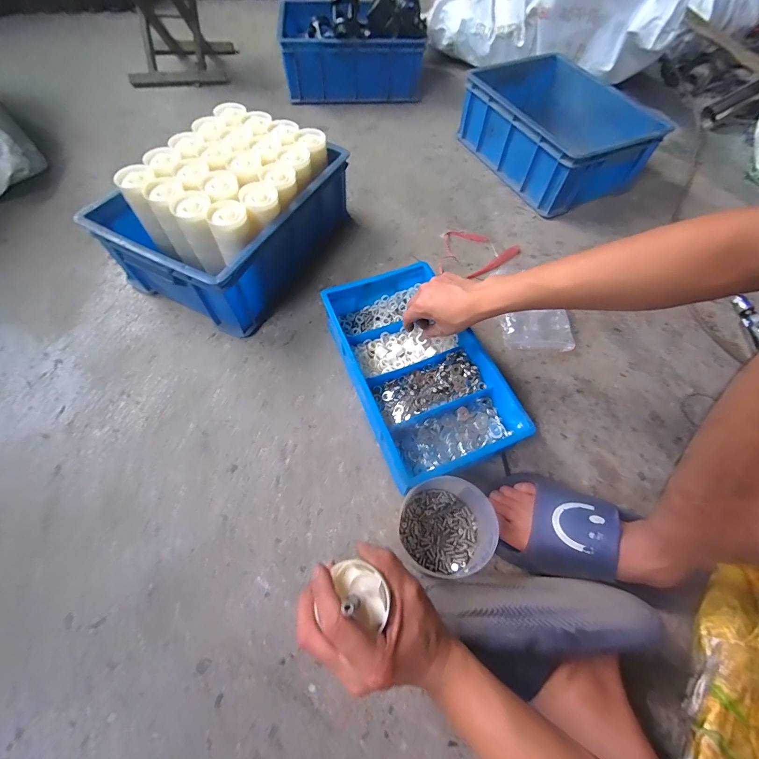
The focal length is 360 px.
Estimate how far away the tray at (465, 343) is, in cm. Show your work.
Edges: (387, 272), (469, 467)
True size ≈ 33.8 cm
Size in the image = √((469 - 387)² + (467 - 272)²) = 212 px
Depth = focal length · true size / size in the image = 360 · 33.8 / 212 = 57.4 cm
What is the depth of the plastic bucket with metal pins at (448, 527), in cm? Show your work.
Edges: (448, 476), (448, 578)
True size ≈ 13.3 cm
Size in the image = 578 - 476 = 102 px
Depth = focal length · true size / size in the image = 360 · 13.3 / 102 = 46.9 cm
